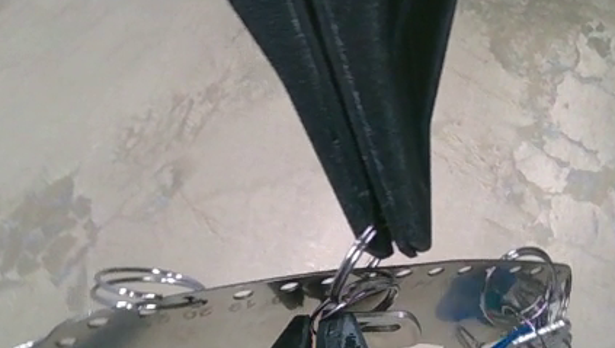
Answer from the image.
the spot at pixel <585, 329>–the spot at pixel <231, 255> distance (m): 0.214
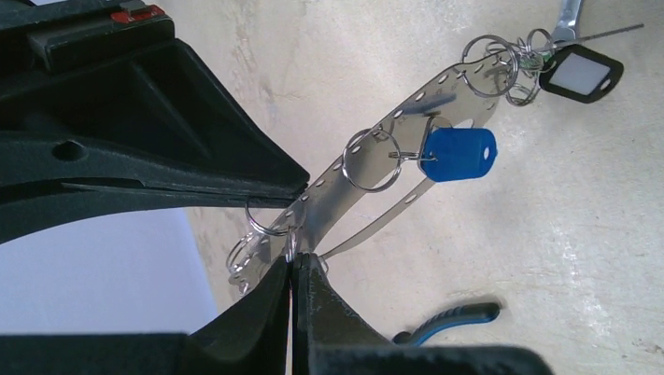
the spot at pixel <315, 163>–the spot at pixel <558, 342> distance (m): 0.257
